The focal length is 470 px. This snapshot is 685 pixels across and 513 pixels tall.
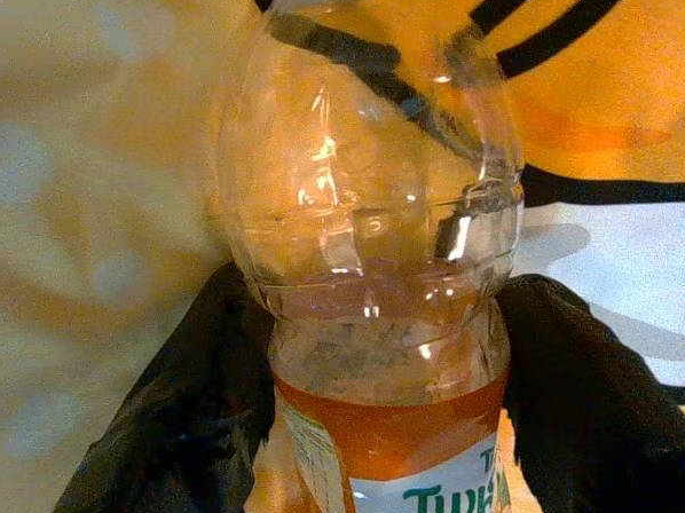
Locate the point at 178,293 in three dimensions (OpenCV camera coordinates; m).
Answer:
(-0.032, 0.007, 0.089)

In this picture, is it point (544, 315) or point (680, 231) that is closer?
point (544, 315)

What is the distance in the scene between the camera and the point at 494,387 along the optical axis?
74mm

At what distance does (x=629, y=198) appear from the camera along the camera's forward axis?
0.335ft

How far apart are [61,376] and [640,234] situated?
0.408 feet

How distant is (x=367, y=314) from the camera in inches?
2.91

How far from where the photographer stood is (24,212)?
0.253ft

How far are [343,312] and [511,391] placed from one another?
0.109 feet

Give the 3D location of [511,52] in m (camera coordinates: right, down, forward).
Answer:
(0.033, -0.040, 0.088)

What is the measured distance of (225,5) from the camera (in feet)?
0.259

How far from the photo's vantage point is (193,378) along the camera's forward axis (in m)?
0.064

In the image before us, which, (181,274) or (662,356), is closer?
(181,274)

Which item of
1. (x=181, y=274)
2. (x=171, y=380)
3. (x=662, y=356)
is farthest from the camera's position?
(x=662, y=356)

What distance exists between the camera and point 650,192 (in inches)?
3.98

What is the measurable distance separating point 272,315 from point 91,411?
0.041 meters

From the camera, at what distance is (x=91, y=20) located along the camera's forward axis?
73mm

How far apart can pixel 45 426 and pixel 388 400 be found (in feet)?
0.206

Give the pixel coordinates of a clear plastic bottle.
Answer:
(382, 274)
